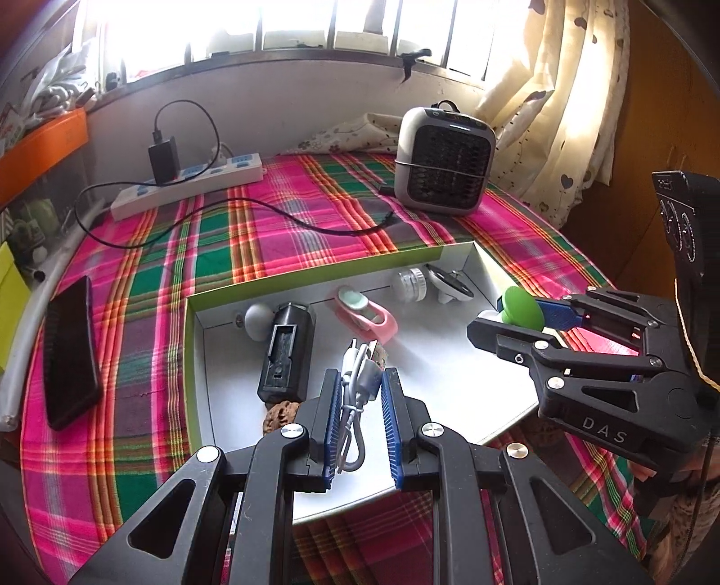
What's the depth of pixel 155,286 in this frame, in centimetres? 20.5 centimetres.
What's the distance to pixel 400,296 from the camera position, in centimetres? 20.9 centimetres.
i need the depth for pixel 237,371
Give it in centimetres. 16.3 centimetres.
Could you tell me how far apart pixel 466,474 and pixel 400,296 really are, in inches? 6.3 inches.
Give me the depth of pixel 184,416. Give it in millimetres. 138 millimetres.
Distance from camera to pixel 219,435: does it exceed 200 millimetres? No.
